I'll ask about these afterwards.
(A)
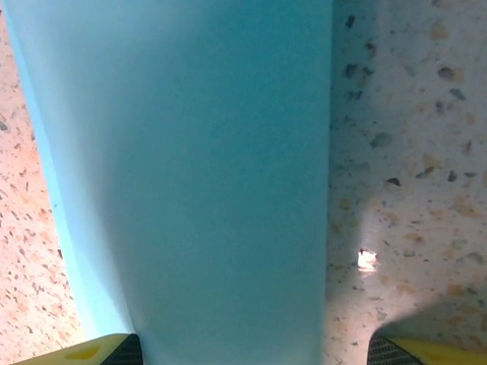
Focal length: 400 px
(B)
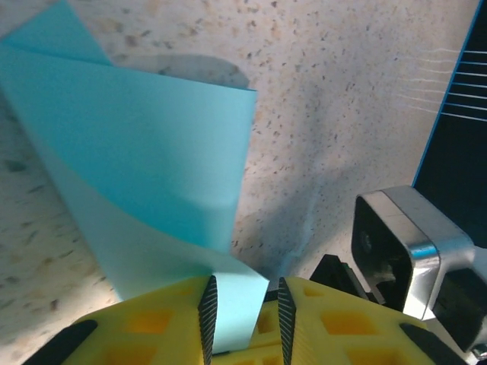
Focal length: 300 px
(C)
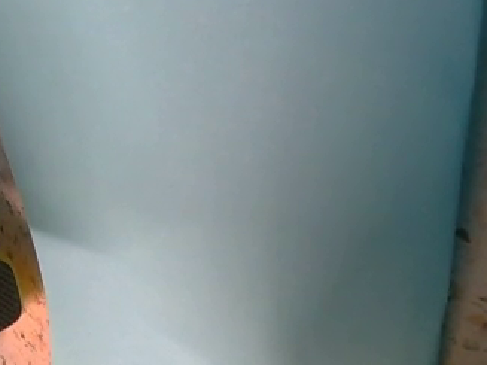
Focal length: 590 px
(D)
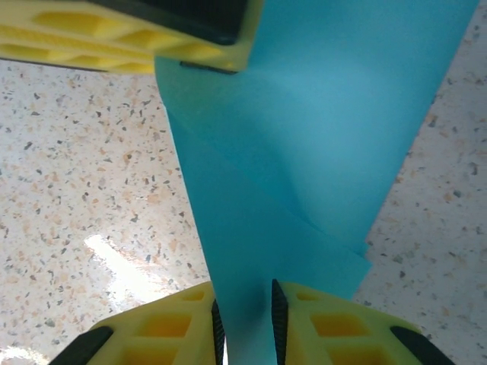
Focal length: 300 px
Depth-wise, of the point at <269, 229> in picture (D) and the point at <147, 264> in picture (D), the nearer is the point at <269, 229> in picture (D).
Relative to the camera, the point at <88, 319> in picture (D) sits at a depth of 0.12 m.
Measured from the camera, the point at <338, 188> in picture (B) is 0.23 m away.
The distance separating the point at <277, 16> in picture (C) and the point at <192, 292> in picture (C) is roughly 0.05 m.
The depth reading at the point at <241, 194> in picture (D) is 0.10 m.
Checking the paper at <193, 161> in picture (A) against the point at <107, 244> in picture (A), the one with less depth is the paper at <193, 161> in picture (A).
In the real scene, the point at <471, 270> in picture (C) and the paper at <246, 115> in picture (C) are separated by 0.04 m, point to point.
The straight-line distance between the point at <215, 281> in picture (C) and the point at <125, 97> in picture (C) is 0.04 m.
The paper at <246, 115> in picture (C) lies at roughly 0.09 m from the camera.
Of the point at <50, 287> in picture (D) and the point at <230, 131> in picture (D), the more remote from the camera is the point at <50, 287> in picture (D).
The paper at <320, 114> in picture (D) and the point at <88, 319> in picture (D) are 0.13 m apart.
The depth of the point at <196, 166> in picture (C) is 0.10 m.
